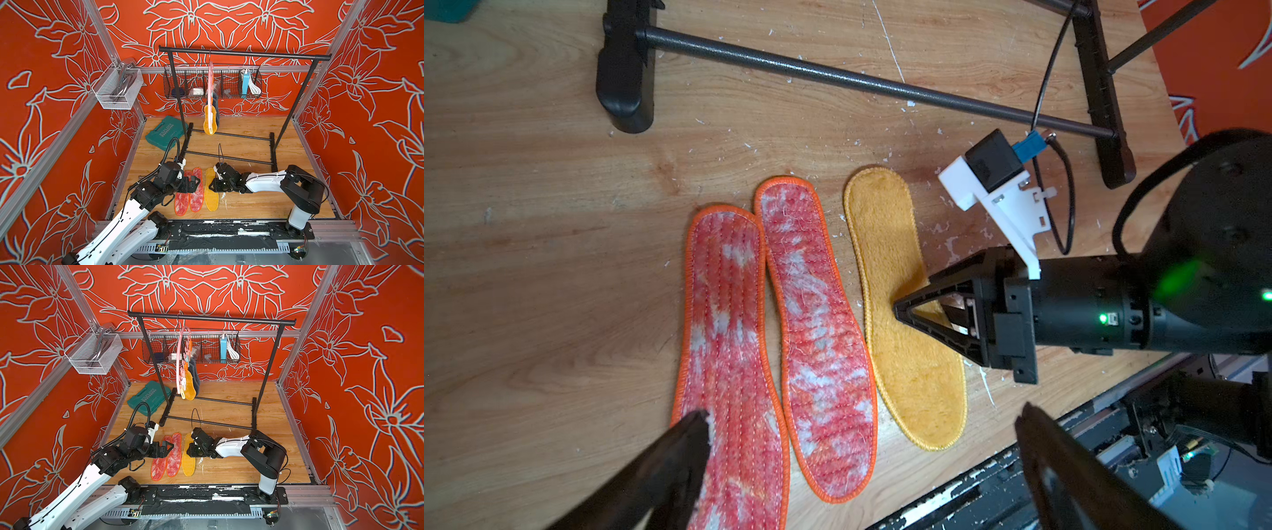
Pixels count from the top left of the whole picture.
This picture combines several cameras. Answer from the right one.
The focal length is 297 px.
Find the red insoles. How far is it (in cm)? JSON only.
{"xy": [818, 320], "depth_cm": 24.2}
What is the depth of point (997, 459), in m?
0.285
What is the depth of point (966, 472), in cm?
27.3
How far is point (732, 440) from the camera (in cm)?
20.5
